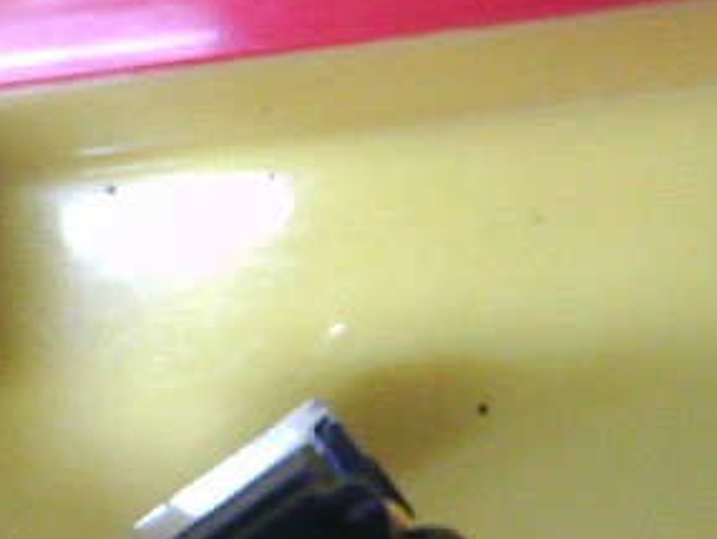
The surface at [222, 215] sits 17.9 centimetres from the camera.
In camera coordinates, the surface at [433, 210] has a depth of 17.8 centimetres.
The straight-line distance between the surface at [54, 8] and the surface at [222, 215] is 4.5 centimetres.
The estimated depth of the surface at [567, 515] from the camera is 18.3 centimetres.
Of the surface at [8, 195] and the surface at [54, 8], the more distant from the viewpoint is the surface at [8, 195].
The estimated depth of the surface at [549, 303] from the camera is 18.0 centimetres.
